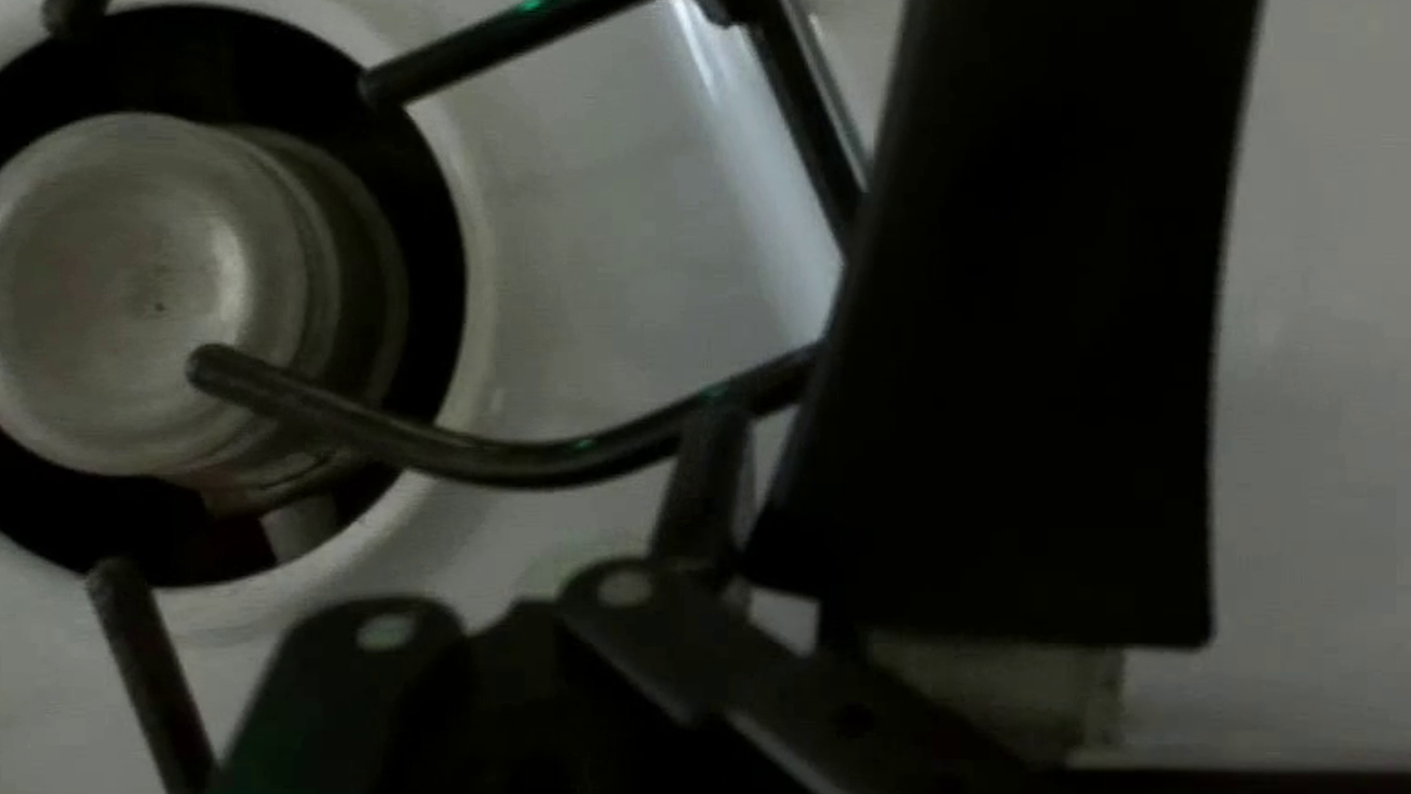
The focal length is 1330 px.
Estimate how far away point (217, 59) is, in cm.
23.8
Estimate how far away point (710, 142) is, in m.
0.233
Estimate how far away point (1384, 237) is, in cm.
20.7
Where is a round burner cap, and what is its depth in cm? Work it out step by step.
Location: (129, 260)
Edges: (87, 472), (170, 118)
Size in the image = √((170 - 87)² + (472 - 118)²) = 364 px
Actual size ≈ 5.9 cm
Depth = focal length · actual size / size in the image = 1330 · 5.9 / 364 = 21.6 cm
